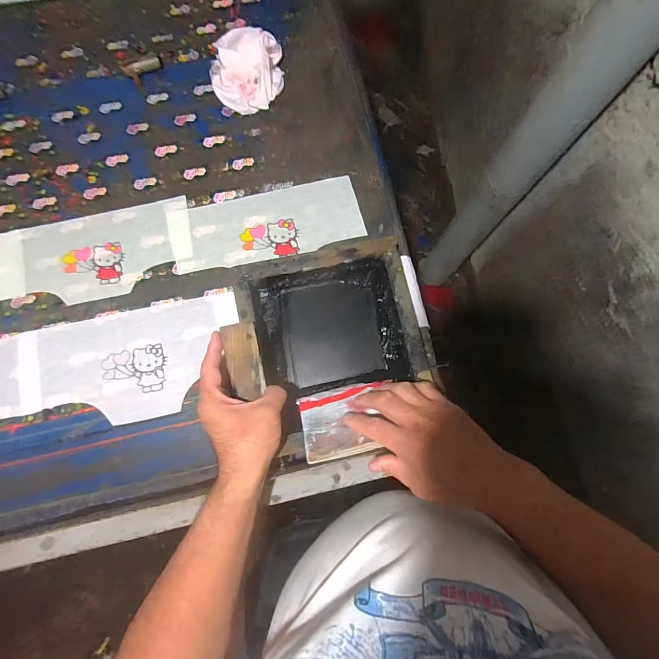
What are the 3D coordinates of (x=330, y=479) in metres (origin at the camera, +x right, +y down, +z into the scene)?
(0.002, 0.196, 0.469)

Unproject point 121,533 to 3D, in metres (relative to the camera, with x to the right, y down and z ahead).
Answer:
(-0.267, 0.261, 0.462)

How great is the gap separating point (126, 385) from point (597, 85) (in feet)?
2.805

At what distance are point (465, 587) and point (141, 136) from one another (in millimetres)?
730

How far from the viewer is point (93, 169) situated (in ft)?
1.857

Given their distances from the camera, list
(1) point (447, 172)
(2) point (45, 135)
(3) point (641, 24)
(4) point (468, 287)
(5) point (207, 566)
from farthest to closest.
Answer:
(1) point (447, 172)
(4) point (468, 287)
(2) point (45, 135)
(3) point (641, 24)
(5) point (207, 566)

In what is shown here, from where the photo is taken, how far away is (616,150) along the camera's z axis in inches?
28.83

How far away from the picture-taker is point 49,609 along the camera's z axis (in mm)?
1372

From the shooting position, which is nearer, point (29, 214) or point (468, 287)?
point (29, 214)

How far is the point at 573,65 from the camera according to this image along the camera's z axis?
22.81 inches

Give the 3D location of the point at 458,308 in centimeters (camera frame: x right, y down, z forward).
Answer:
(52.6, -8.7, 147.1)

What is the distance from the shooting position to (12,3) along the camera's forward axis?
65.7 centimetres

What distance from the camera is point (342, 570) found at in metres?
0.342

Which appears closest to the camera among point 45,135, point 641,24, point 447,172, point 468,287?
point 641,24

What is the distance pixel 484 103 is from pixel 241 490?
1.403 metres

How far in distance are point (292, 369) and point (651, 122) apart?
2.589 feet

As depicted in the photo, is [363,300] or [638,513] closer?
[363,300]

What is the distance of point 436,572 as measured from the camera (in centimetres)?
31.3

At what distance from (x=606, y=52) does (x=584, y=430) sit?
2.489ft

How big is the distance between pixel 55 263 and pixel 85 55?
1.285ft

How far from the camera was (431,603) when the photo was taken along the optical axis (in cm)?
29.1

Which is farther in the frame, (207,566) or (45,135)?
(45,135)

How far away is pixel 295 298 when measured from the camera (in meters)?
0.515
